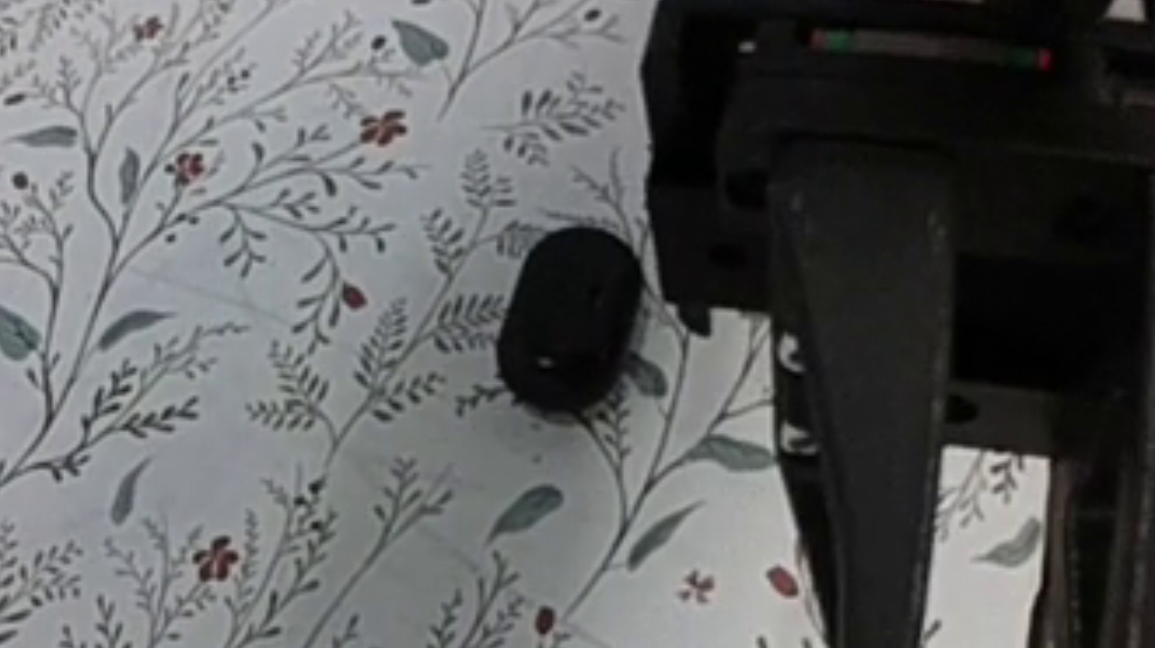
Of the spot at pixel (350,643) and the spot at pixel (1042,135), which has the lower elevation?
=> the spot at pixel (350,643)
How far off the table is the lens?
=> around 12.5 in
